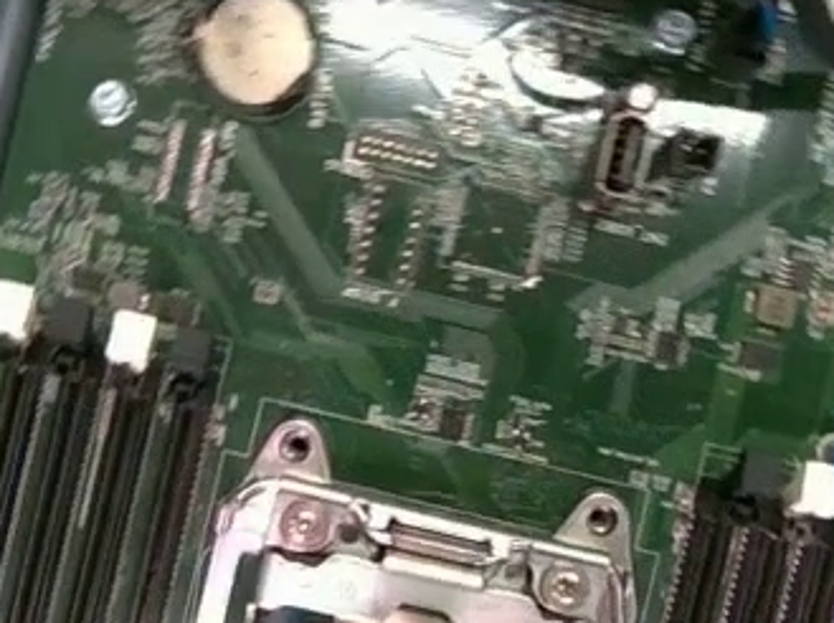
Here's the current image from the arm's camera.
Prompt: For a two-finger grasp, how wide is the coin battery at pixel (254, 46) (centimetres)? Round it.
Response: 2 centimetres or so.

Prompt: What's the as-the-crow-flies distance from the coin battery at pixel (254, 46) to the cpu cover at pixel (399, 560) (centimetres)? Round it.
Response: It comes to 9 centimetres.

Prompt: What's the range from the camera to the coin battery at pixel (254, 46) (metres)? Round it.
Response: Maybe 0.17 metres.

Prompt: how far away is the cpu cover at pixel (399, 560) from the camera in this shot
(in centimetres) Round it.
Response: 17 centimetres from the camera.

